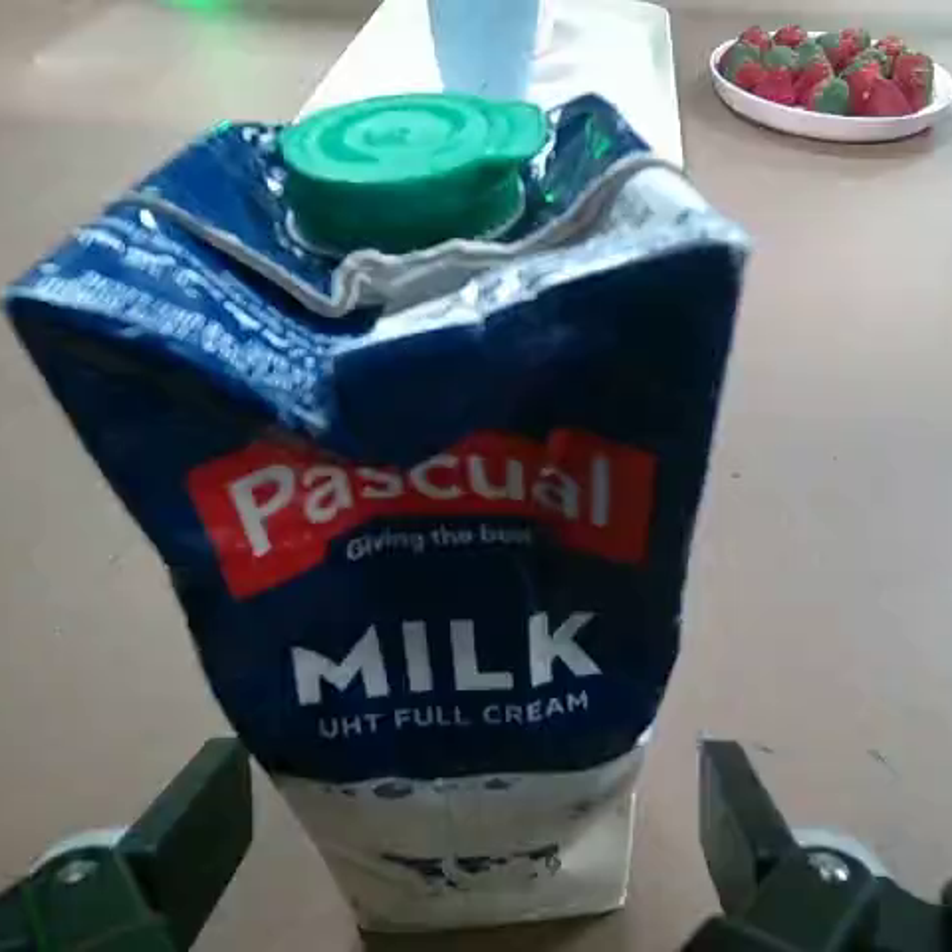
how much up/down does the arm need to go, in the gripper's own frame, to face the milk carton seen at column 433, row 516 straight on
up: 5.7 centimeters
